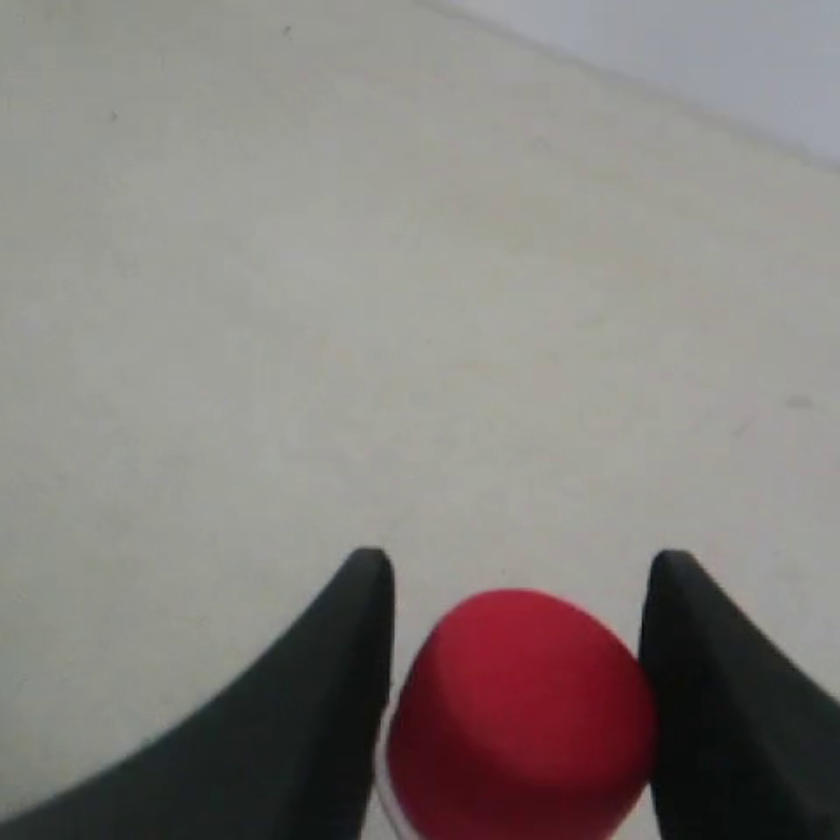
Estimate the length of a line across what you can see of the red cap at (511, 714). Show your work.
Actual span ≈ 3.1 cm
Endpoints: (393, 714), (654, 714)
Span in pixels = 654 − 393 = 261 px
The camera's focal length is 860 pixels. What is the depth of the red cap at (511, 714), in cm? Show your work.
Distance from the camera = focal length × actual span / span in pixels = 860 × 3.1 / 261 = 10.2 cm
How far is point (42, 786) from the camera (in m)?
0.293
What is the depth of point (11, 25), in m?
0.457
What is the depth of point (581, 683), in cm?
10.2
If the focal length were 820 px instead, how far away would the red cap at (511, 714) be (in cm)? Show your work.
Distance from the camera = focal length × actual span / span in pixels = 820 × 3.1 / 261 = 9.7 cm
